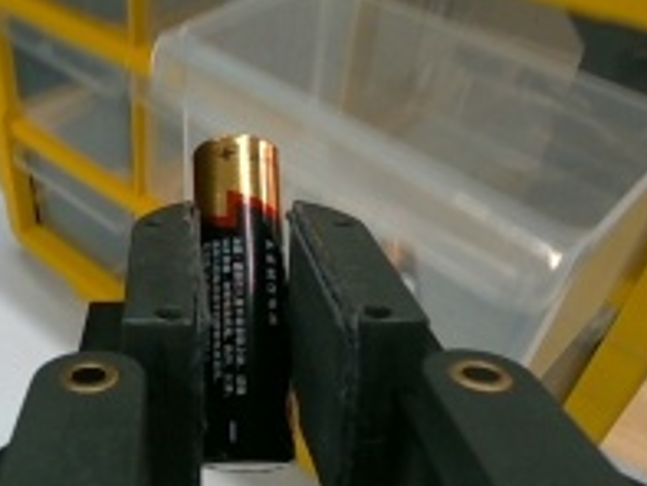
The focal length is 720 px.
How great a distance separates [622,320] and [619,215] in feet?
0.39

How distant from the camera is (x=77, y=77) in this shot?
0.37m

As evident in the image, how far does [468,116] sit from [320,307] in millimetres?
158

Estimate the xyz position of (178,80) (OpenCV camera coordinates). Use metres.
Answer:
(-0.040, -0.045, 0.191)

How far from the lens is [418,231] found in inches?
6.52

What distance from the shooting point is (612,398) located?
28.4 cm

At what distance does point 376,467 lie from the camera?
0.268ft

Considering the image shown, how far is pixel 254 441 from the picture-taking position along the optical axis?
0.09 meters

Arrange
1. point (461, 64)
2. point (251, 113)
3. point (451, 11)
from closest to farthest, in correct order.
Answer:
point (251, 113) → point (461, 64) → point (451, 11)

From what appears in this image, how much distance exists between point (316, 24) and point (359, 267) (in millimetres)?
176

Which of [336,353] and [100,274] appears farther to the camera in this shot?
[100,274]

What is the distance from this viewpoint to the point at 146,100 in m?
0.36

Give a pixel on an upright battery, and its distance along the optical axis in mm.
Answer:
(241,303), 101 mm

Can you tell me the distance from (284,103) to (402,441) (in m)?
0.11

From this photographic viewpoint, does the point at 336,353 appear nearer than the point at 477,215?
Yes

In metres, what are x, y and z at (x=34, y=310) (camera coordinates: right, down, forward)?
(-0.206, 0.049, 0.484)

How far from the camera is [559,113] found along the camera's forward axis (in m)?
0.21

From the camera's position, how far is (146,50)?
0.34 metres
